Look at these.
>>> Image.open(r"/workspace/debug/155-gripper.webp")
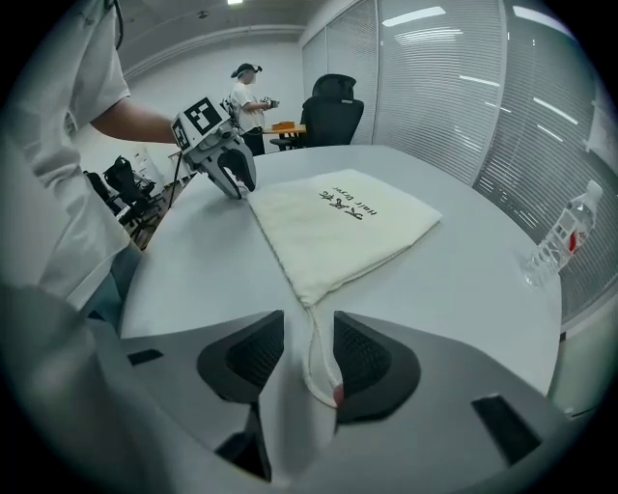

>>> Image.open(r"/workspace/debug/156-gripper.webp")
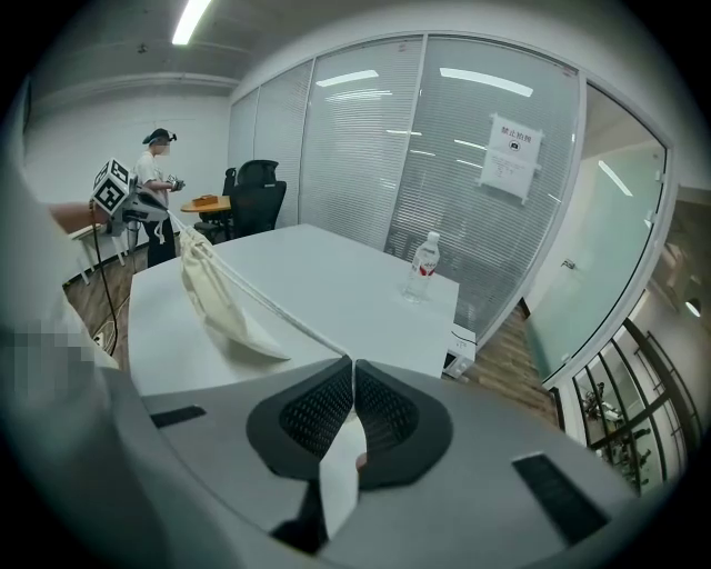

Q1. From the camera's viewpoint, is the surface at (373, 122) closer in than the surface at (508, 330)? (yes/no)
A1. yes

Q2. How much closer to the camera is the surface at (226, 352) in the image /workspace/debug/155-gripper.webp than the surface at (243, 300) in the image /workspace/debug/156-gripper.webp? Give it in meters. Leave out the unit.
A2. 0.350

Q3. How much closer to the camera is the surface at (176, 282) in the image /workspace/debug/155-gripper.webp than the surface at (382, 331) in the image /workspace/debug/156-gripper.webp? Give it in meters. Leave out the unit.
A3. 0.242

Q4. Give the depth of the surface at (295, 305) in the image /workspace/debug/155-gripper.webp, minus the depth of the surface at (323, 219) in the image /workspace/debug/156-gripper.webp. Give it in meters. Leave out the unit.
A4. -1.480

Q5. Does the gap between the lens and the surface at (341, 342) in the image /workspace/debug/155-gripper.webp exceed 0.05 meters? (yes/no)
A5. yes

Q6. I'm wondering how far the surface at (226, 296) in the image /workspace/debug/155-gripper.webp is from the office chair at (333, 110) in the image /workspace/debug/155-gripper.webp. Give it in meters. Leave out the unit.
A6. 1.049

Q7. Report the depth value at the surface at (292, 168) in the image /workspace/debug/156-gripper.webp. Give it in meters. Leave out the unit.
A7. 1.575

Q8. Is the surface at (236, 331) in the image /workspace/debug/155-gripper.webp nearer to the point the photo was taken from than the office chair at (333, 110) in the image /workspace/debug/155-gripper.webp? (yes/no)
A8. yes

